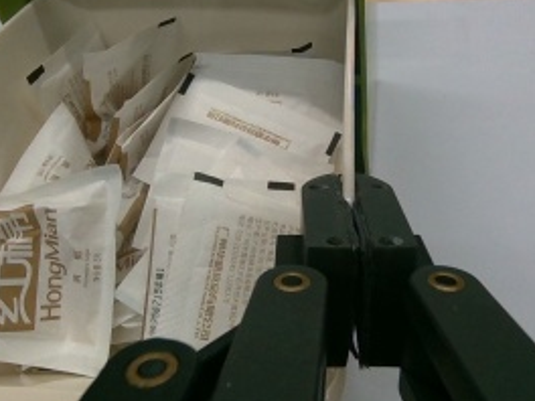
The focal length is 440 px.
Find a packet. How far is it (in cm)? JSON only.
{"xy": [41, 270], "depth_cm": 14.3}
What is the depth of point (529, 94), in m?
0.284
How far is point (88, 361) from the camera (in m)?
0.134
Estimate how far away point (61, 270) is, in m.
0.143
